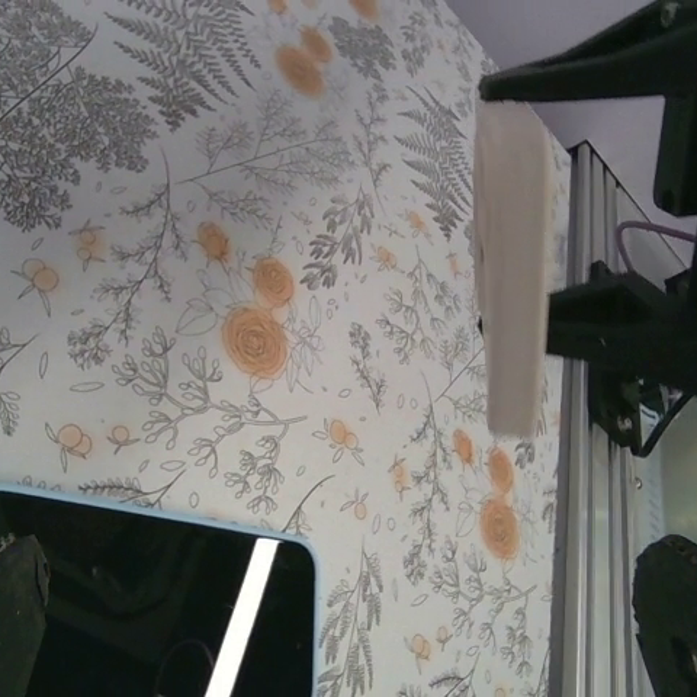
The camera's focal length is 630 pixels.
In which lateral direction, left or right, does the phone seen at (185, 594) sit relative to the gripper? left
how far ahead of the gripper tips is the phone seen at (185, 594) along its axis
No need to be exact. 4 in
